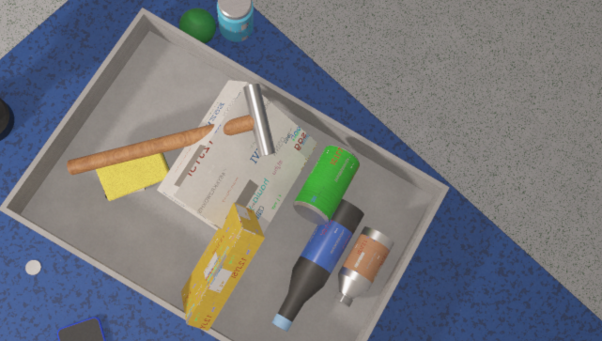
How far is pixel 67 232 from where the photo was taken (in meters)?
1.213

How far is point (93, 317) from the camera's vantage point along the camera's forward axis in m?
1.183

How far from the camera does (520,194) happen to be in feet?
7.142

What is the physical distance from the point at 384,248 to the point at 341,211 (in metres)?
0.094

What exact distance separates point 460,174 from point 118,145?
1227 mm

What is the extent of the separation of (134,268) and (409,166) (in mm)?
487

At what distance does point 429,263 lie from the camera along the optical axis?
4.084ft

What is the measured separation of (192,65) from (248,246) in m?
0.383

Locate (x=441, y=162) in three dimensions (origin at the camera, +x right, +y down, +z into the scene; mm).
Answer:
(431, -26, 2182)

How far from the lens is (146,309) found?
1.199 metres

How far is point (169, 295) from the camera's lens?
47.35 inches

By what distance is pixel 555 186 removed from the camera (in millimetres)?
2190

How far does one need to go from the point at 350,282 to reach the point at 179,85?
45.5 cm

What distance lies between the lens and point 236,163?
1.137 meters

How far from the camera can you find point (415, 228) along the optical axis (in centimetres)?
124.6

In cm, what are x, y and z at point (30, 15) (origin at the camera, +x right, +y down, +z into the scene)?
(-80.9, -46.4, 218.9)

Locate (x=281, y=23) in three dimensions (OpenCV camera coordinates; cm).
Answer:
(-6.1, -45.9, 223.9)
